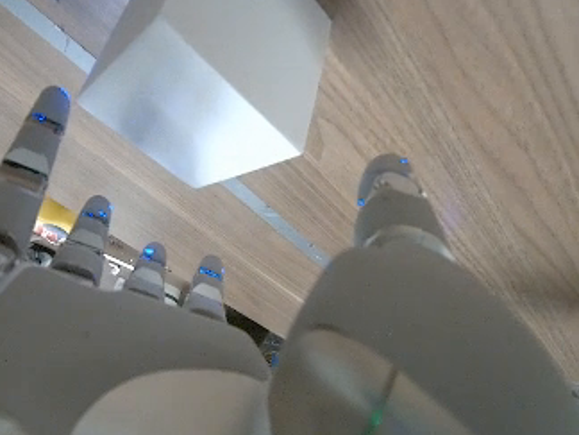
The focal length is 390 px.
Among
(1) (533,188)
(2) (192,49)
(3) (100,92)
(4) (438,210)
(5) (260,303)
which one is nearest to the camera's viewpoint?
(2) (192,49)

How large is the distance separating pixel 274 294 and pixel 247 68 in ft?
1.410

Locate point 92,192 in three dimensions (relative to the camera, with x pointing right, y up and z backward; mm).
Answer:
(-208, 24, -384)

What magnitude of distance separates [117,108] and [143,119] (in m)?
0.011

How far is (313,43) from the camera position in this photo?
15.5cm

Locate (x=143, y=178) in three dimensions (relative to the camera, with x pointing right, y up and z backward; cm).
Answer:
(-12.9, 3.2, -32.9)

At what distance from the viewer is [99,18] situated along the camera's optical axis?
188 millimetres

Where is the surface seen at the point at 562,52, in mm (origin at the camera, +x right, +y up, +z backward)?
(99, 58, -169)

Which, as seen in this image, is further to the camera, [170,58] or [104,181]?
[104,181]

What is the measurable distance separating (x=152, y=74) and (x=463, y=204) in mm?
210

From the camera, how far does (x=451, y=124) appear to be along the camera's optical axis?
0.690 ft

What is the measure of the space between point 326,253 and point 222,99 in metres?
0.266

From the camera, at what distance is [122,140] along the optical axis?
0.931 feet

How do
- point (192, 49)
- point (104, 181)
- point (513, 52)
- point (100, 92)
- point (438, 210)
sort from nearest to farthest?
point (192, 49) < point (100, 92) < point (513, 52) < point (438, 210) < point (104, 181)

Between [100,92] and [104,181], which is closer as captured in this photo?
[100,92]

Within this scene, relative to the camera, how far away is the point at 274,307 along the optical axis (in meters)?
0.578

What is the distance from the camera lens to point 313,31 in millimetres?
156

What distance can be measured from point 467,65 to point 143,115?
13.5 centimetres

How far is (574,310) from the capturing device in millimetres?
357

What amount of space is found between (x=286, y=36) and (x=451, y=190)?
0.156m

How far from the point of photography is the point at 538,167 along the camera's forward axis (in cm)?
22.6

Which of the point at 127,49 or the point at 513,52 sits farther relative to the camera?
the point at 513,52

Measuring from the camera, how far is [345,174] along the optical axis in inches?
10.42
